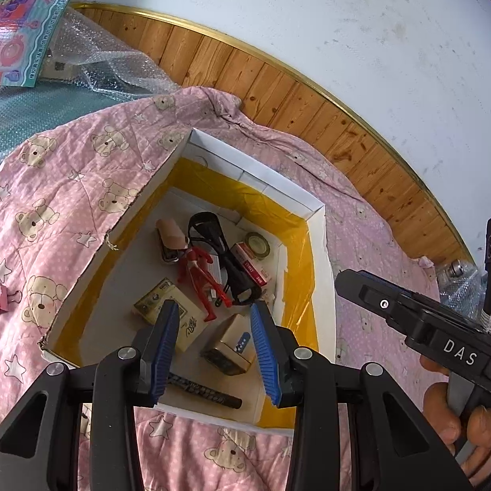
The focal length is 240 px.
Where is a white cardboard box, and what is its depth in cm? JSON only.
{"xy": [256, 177], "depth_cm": 33.5}
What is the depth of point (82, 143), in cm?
33.8
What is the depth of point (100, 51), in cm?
43.2
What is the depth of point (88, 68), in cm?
45.5
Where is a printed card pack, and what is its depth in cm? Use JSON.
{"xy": [191, 322], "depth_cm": 25.9}
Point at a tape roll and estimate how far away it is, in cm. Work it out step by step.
Location: (258, 244)
Edge pixels: (249, 232), (266, 256)
Size in the image = sqrt((266 - 249)^2 + (256 - 232)^2) = 29 px
Physical size: about 4.9 cm
Depth = focal length * physical size / size in the image = 240 * 4.9 / 29 = 40.6 cm
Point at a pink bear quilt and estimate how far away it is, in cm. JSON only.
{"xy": [55, 196], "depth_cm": 29.3}
